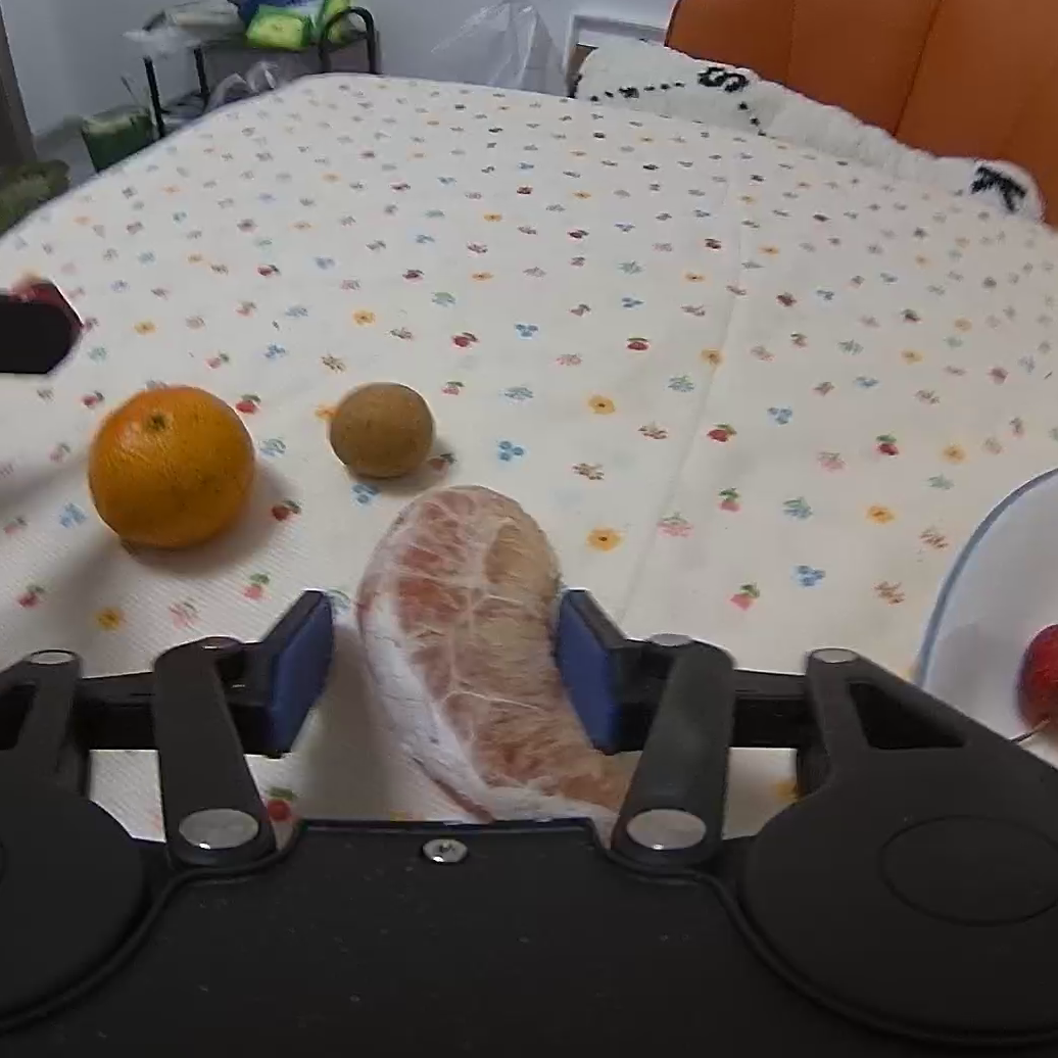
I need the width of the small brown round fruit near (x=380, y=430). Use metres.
0.03 m
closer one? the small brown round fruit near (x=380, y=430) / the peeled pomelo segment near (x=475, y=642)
the peeled pomelo segment
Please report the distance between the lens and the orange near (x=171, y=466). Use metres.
0.17 m
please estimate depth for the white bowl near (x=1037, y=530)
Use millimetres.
140 mm
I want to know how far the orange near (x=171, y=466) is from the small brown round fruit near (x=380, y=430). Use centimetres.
5 cm
